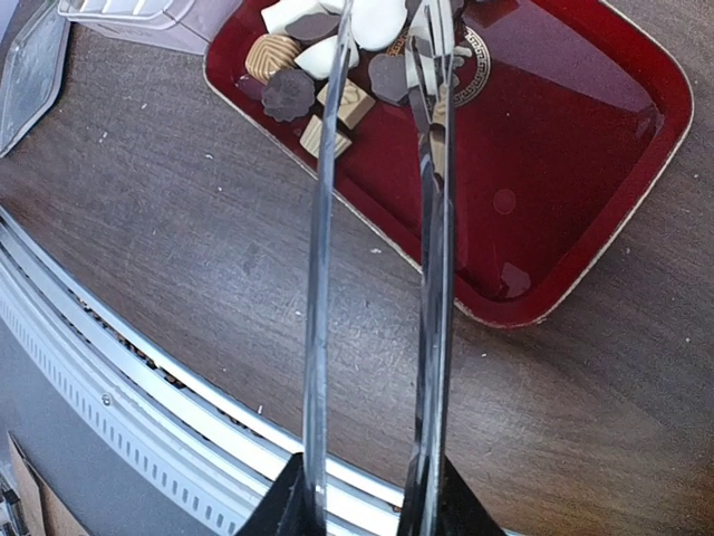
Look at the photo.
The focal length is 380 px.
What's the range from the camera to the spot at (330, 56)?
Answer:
0.170 m.
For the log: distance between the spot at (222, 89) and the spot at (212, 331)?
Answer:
0.146 m.
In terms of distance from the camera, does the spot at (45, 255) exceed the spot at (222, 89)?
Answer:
Yes.
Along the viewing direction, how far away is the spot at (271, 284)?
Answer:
0.208 m.
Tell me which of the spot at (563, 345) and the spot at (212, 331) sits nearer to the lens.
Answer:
The spot at (563, 345).
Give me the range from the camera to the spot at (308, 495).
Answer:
0.076 m.
